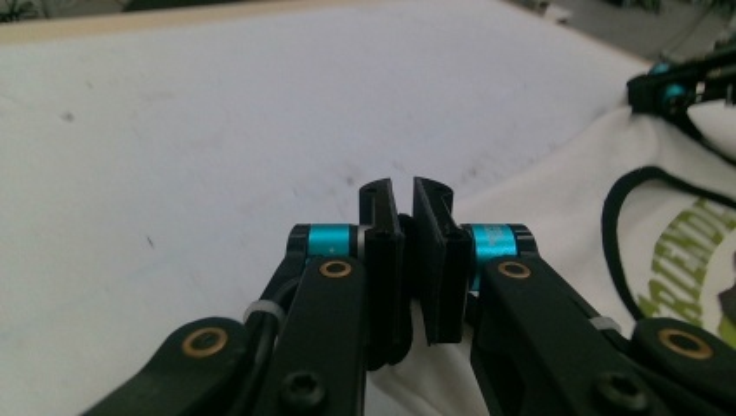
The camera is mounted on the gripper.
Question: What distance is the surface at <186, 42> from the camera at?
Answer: ~275 mm

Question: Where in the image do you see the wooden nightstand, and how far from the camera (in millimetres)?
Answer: not in the image

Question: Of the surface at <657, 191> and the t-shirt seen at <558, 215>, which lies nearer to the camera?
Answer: the t-shirt seen at <558, 215>

